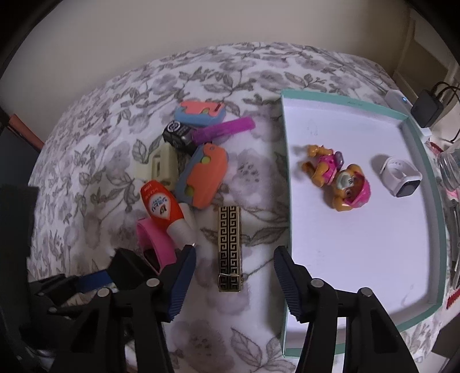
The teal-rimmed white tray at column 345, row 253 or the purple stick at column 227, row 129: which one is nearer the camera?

The teal-rimmed white tray

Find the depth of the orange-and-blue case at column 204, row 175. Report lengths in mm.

177 millimeters

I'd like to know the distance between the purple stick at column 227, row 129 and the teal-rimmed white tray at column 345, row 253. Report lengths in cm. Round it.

19 centimeters

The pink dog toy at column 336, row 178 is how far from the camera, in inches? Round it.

6 inches

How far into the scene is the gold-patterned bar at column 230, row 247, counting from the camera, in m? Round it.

0.16 meters

